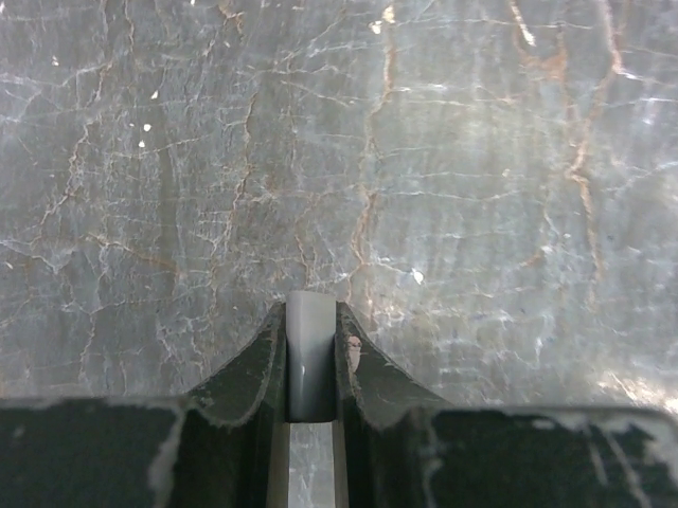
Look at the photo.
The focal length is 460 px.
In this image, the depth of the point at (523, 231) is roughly 8.1 inches.
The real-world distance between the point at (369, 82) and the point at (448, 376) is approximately 5.3 inches.
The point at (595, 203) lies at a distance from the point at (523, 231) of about 1.3 inches.
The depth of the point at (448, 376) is 8.3 inches.
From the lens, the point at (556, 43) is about 7.7 inches away.
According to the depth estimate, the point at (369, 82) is 7.6 inches from the camera.
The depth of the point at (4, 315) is 7.6 inches.
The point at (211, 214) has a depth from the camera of 7.6 inches.
